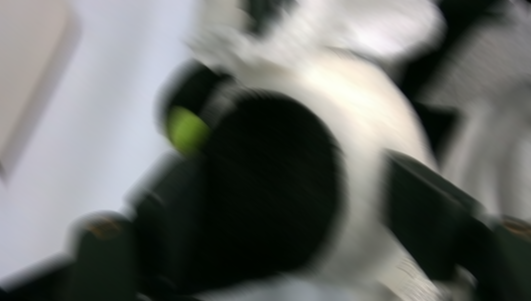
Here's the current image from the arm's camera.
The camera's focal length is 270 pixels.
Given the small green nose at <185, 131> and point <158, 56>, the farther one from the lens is point <158, 56>.
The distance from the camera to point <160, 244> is 6.5 centimeters.
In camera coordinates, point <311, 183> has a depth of 8.8 centimeters.
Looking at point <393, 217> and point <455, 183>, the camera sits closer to point <393, 217>.
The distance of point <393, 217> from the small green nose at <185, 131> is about 7.6 centimeters.
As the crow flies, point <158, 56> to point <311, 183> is 25.1 centimeters.
